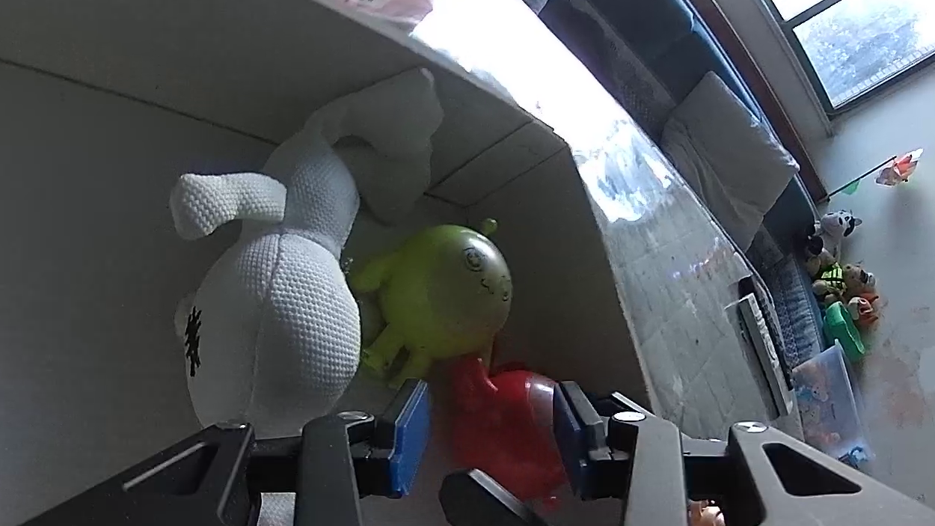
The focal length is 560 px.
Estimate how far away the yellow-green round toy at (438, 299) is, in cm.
19.9
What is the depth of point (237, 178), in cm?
13.1
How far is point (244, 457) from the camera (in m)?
0.082
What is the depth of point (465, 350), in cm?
19.4
